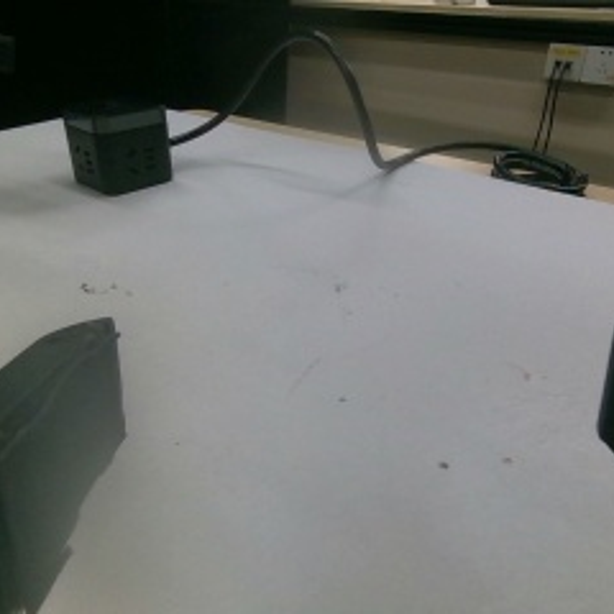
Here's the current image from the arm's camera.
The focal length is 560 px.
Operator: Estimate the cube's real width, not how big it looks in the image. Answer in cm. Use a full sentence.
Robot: A grasp on the cube requires a jaw opening of about 7.1 centimeters.
